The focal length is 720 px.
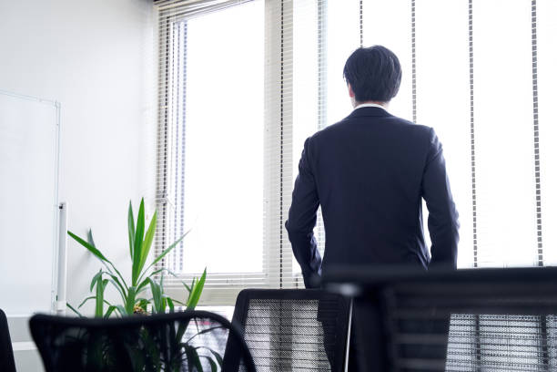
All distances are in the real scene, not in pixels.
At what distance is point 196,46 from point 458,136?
80.2 inches

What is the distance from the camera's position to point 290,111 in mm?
4281

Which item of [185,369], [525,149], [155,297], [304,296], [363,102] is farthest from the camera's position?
[155,297]

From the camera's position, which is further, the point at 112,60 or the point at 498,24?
the point at 112,60

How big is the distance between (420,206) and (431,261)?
7.5 inches

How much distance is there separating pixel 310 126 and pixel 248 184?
1.88 feet

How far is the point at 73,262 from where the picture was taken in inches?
167

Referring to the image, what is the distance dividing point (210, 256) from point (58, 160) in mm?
1166

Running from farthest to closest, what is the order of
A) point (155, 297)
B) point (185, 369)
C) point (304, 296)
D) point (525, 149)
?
1. point (155, 297)
2. point (525, 149)
3. point (304, 296)
4. point (185, 369)

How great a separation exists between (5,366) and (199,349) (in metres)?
1.35

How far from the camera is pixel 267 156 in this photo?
171 inches

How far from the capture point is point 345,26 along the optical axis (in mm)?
4141

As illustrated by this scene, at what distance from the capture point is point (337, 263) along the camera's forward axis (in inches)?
91.7

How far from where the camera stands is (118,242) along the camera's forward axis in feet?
15.0

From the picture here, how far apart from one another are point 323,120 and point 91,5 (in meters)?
1.67

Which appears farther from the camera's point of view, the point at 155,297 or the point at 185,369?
the point at 155,297

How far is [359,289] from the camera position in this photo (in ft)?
2.52

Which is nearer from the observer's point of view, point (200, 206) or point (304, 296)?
point (304, 296)

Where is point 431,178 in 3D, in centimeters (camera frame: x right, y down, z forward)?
(49, -2, 230)

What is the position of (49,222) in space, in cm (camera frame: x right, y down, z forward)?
(-122, 19, 384)

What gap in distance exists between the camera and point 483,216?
139 inches

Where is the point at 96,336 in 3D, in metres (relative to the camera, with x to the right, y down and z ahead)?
(-0.26, 0.21, 1.03)

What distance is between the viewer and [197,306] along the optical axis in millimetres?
4570
